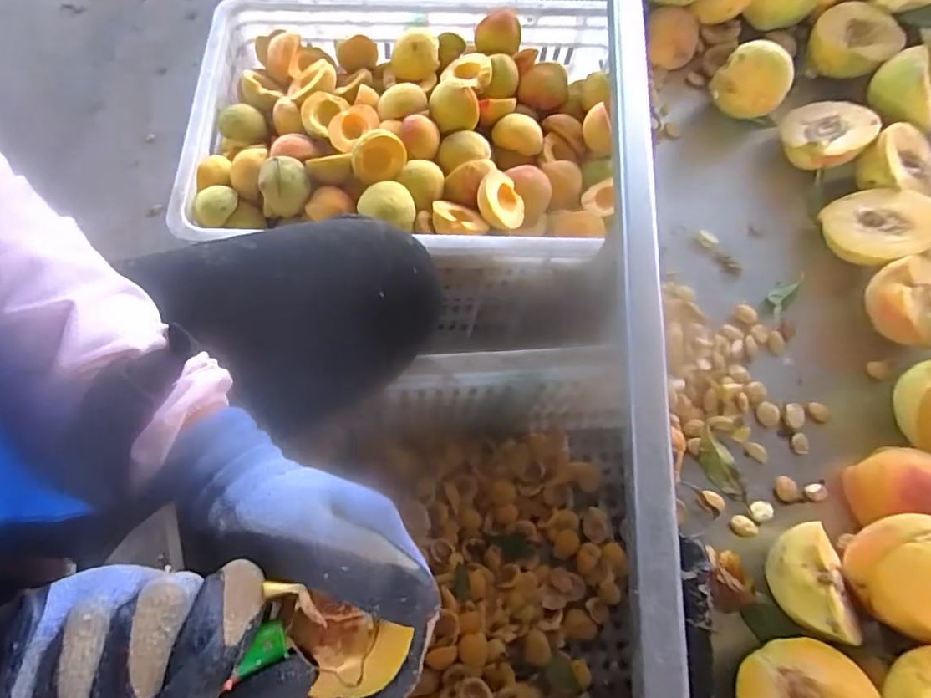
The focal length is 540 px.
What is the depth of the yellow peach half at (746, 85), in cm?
42.0
